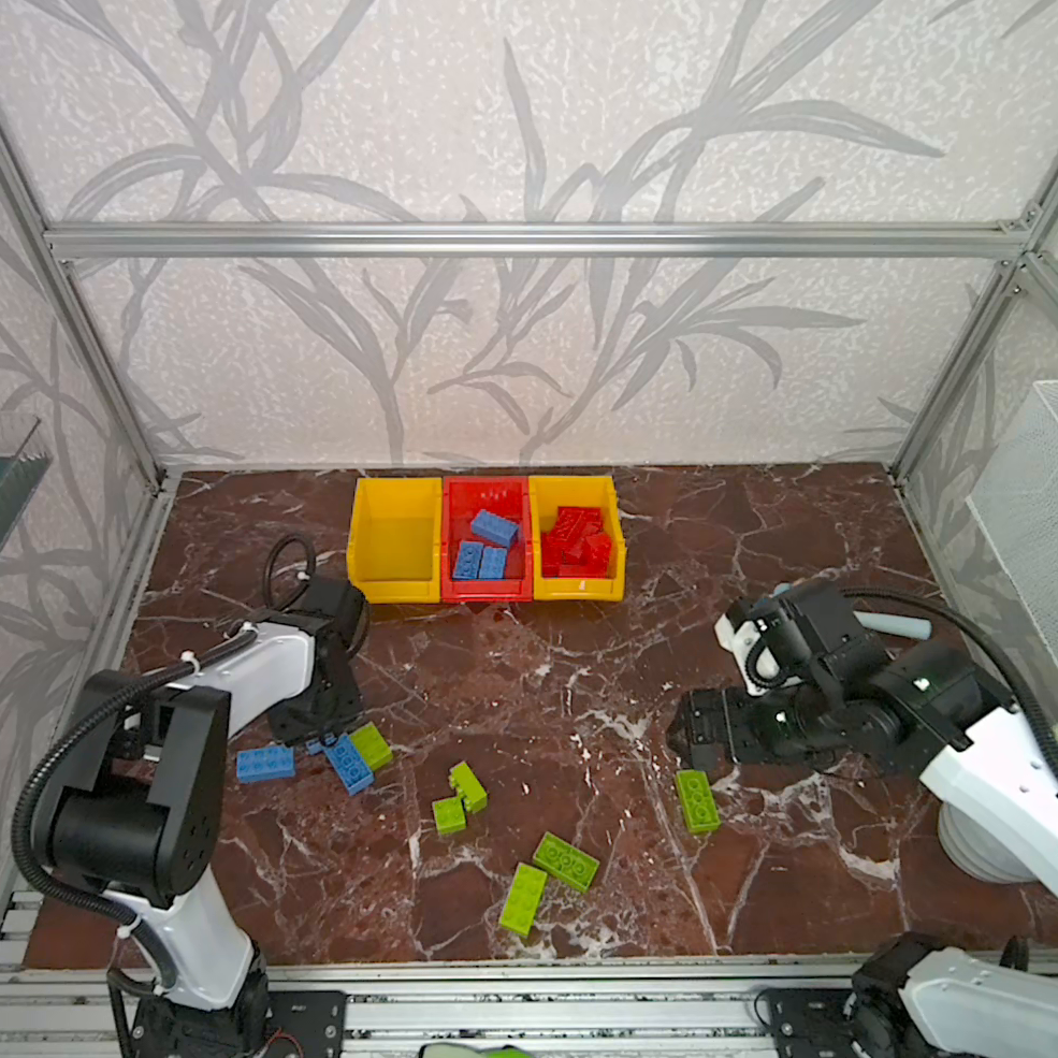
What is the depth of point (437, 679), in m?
0.999
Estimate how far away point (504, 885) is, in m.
0.842
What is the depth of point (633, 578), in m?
1.105
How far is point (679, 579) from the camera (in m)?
1.102
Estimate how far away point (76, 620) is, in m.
1.073
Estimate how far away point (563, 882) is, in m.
0.840
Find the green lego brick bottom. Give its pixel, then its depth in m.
(524, 895), 0.817 m
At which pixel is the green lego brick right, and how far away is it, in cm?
(701, 811), 87.3 cm
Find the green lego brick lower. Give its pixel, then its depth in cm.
(555, 854), 84.1 cm
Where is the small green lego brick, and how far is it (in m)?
(449, 815), 0.874 m
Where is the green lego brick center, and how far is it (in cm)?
(464, 782), 88.7 cm
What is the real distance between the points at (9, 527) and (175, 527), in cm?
43.0
